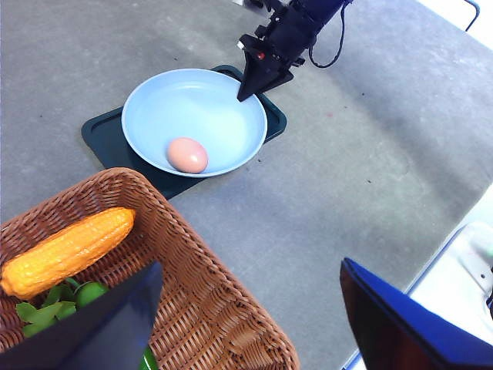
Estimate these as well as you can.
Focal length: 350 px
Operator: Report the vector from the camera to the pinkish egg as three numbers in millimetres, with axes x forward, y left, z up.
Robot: [451, 89, 37]
